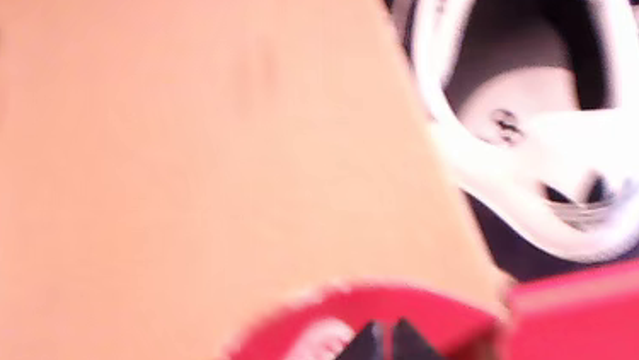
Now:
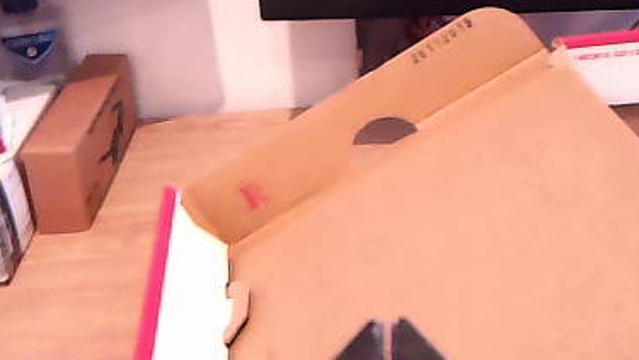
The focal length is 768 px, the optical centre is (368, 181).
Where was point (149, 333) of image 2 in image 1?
out of view
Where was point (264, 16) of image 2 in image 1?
out of view
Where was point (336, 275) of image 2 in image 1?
[60, 2]
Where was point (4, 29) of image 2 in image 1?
out of view
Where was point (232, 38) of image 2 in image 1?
out of view
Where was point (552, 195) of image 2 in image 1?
out of view
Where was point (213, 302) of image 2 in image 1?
out of view
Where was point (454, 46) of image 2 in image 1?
out of view
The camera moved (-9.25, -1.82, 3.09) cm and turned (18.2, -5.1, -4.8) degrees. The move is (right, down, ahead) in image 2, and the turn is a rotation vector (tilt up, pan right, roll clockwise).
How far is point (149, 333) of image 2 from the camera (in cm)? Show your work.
In image 1: out of view, so can't triangulate
Depth ≈ 31.6 cm
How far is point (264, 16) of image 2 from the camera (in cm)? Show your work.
In image 1: out of view, so can't triangulate
Depth ≈ 46.2 cm
